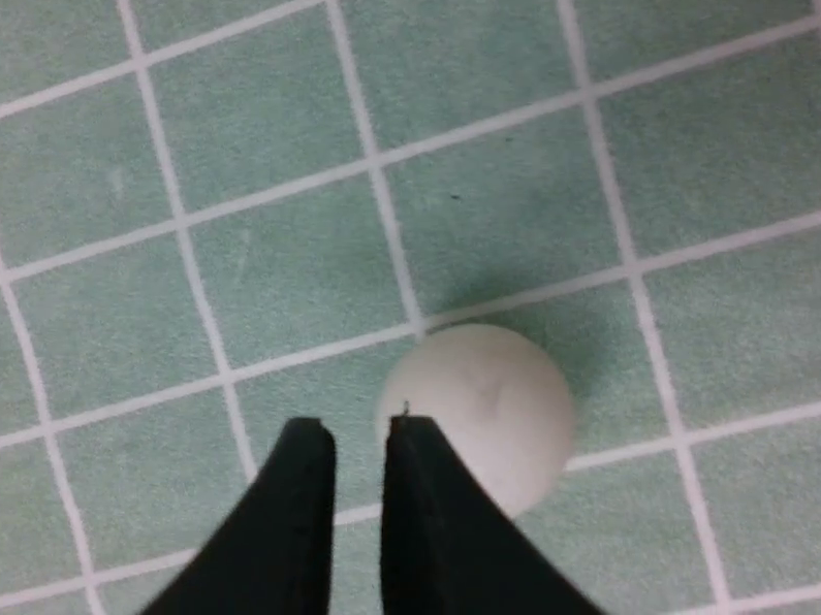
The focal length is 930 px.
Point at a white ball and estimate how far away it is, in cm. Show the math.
Pixel: (478, 381)
Edge pixels: (400, 363), (570, 456)
Size in pixels = √((570 − 400)² + (456 − 363)²) = 194 px
True size ≈ 4.1 cm
Distance = focal length × true size / size in pixels = 930 × 4.1 / 194 = 19.7 cm
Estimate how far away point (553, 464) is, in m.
0.196
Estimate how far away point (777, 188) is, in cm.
19.6
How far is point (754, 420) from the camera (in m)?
0.200
